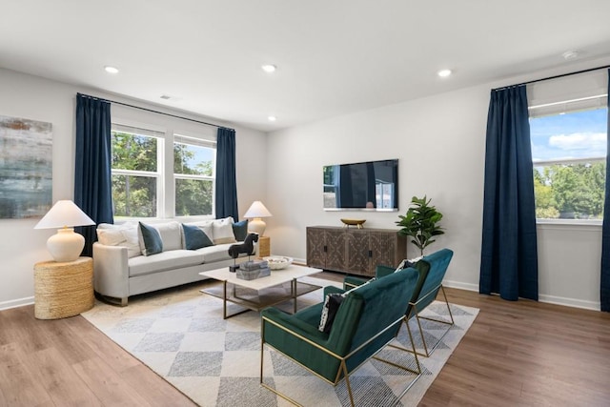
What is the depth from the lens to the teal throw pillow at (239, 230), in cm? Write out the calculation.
Opposite edges: (240, 221), (240, 241)
Physical size across the line of sight: about 36.0 cm
Apparent size = 241 - 221 = 20 px
Focal length: about 310 px
Depth = focal length * physical size / apparent size = 310 * 36.0 / 20 = 558.0 cm
